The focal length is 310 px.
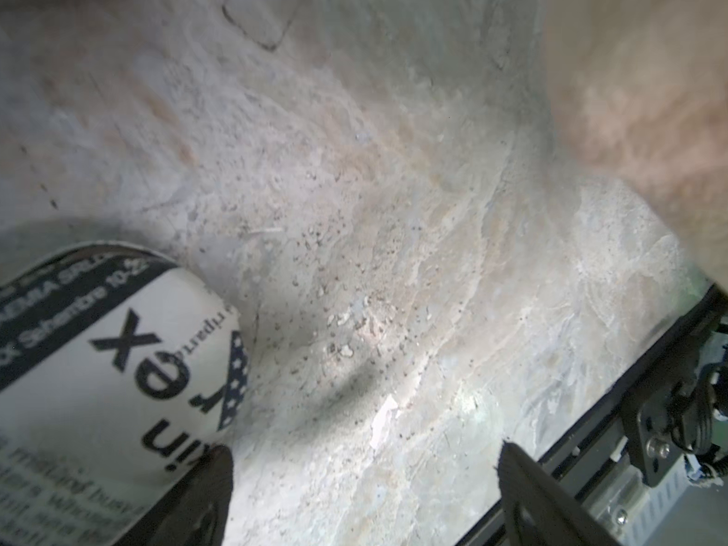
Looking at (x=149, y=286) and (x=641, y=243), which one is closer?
(x=149, y=286)

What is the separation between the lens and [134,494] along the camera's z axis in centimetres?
6.7

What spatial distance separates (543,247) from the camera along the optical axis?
161mm

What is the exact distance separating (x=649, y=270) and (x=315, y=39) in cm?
23.5

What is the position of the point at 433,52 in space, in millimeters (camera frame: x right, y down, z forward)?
(28, -83, 128)

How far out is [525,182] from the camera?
0.500 feet

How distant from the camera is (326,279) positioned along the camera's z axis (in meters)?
0.12

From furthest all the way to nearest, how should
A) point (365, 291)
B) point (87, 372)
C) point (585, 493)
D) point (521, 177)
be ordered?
point (585, 493)
point (521, 177)
point (365, 291)
point (87, 372)

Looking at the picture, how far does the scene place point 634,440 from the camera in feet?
0.66

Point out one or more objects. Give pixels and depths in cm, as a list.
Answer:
- white labelled container [84, 362]: 6.3 cm

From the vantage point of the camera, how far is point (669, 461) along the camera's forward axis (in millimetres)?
211

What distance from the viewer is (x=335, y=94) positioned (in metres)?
0.11

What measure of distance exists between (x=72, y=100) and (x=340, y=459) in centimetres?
14.1

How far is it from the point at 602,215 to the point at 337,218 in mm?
159

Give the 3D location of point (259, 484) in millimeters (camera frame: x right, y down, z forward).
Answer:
(-39, 73, 113)

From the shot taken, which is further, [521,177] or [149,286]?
[521,177]

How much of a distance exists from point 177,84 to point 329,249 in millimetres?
66

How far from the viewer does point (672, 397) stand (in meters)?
0.21
